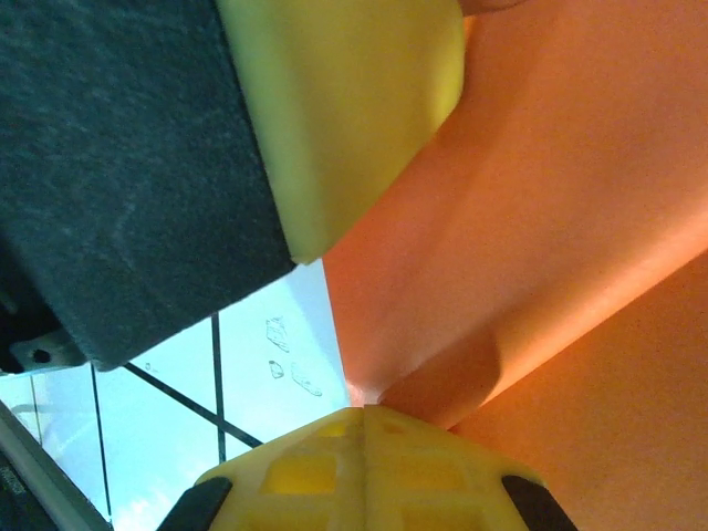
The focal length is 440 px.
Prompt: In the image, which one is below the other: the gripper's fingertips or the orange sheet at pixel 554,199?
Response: The gripper's fingertips.

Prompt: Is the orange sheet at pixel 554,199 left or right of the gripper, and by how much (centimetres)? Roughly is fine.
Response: Right: 3 cm.

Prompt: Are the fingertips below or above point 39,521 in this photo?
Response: Above.

